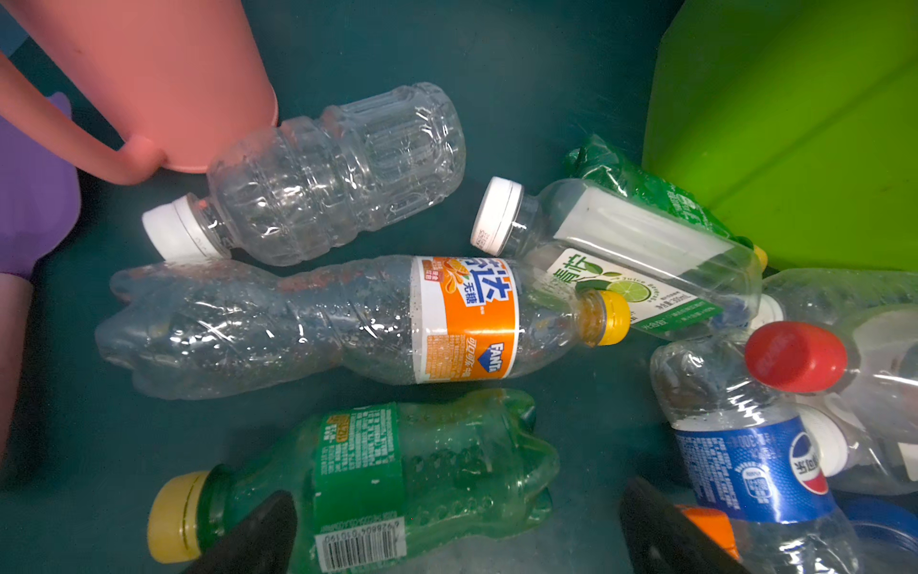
If someone at the camera is told to take the rightmost of the two, which do they pick, the yellow cap seen at [176, 518] or the orange-label Fanta bottle seen at [348, 323]? -> the orange-label Fanta bottle
Does a tool sliding straight from the orange-label Fanta bottle seen at [348, 323] to the yellow cap seen at [176, 518] move toward the image's left edge? -> yes
